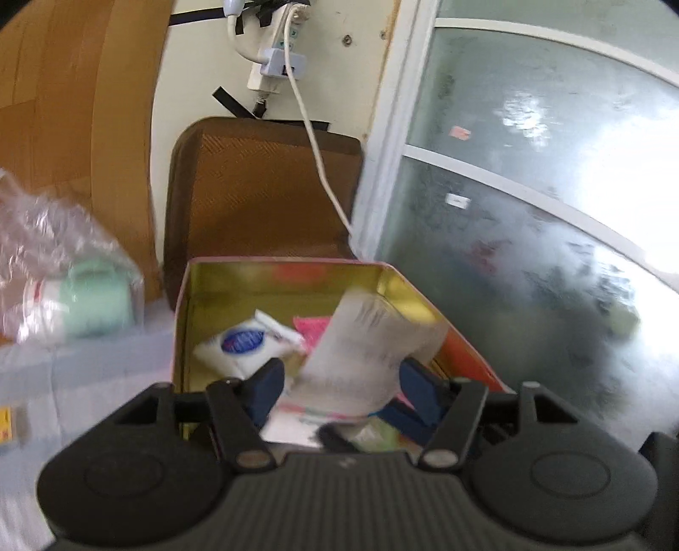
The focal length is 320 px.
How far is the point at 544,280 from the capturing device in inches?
16.19

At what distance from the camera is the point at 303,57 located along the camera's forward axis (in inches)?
13.68

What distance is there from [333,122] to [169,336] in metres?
0.417

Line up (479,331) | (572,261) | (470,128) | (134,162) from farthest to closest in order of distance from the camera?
1. (479,331)
2. (470,128)
3. (572,261)
4. (134,162)

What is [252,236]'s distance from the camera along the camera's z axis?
1.577 ft

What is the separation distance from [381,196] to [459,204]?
5.93 inches

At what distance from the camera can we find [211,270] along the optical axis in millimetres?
382

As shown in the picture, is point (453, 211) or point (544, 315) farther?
point (453, 211)

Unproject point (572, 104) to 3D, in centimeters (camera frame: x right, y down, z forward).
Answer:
(32.7, -27.0, 31.2)

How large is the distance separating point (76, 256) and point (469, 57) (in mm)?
639

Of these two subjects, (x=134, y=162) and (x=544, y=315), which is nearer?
(x=134, y=162)

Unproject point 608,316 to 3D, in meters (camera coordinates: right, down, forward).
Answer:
(0.376, 0.037, 0.340)

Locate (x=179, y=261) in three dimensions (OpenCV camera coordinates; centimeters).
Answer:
(-25.0, -4.3, 42.4)

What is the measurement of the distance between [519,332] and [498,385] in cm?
21.2

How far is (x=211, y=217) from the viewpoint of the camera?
1.376 ft

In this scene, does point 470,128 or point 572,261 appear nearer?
point 572,261

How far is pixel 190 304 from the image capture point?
0.367 metres

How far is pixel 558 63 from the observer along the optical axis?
0.993 ft

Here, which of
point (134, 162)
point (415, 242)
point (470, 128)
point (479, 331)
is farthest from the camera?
point (415, 242)

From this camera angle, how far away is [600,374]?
0.352 meters

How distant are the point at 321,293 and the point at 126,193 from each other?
32.4cm

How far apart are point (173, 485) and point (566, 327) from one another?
503 millimetres

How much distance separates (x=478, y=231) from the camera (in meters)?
0.479
